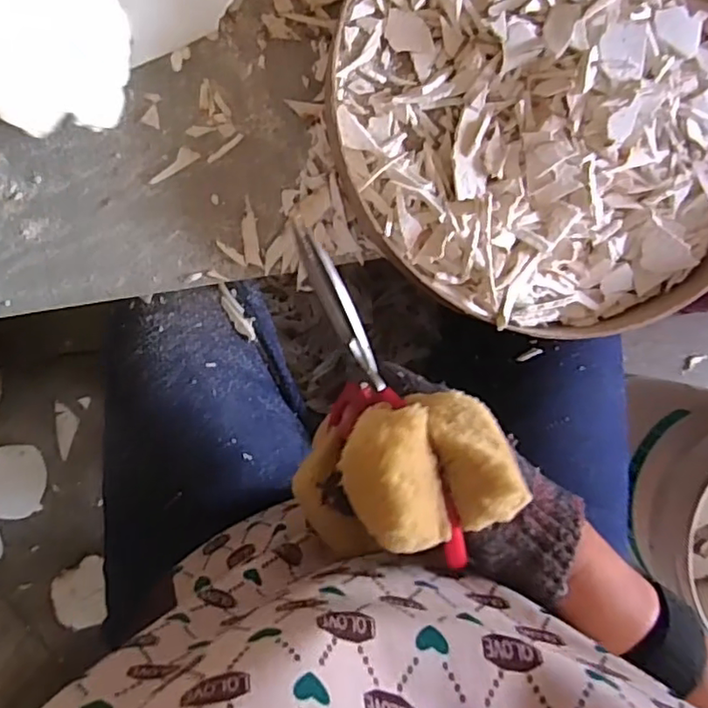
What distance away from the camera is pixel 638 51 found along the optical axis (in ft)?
1.22

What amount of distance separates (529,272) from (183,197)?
9.34 inches

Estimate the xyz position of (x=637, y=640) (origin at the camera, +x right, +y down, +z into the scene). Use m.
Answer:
(0.126, 0.125, 0.302)

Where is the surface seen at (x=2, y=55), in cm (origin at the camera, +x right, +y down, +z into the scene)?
(-19.9, -16.8, 30.7)

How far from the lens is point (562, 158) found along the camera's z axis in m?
0.38

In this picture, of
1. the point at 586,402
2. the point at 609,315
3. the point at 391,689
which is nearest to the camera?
the point at 391,689

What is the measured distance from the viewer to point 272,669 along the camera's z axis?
0.19 metres

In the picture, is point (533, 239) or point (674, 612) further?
point (533, 239)

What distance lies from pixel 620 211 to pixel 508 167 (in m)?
0.09

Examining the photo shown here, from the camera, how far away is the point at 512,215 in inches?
15.03

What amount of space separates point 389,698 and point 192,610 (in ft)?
0.37

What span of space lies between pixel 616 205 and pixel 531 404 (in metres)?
0.16

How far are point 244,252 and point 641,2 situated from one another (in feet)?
1.01

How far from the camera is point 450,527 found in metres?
0.29

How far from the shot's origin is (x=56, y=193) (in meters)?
0.39

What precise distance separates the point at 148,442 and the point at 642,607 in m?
0.31

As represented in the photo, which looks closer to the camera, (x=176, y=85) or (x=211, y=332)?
(x=176, y=85)

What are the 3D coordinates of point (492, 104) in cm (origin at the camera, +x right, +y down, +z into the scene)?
(9.1, -16.6, 38.6)

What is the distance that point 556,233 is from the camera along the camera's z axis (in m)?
0.39

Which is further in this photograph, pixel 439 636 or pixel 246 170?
pixel 246 170

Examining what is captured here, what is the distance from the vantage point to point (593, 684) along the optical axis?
0.714 ft

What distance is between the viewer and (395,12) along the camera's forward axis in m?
0.37

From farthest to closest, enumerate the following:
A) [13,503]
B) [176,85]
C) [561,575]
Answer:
[13,503]
[176,85]
[561,575]
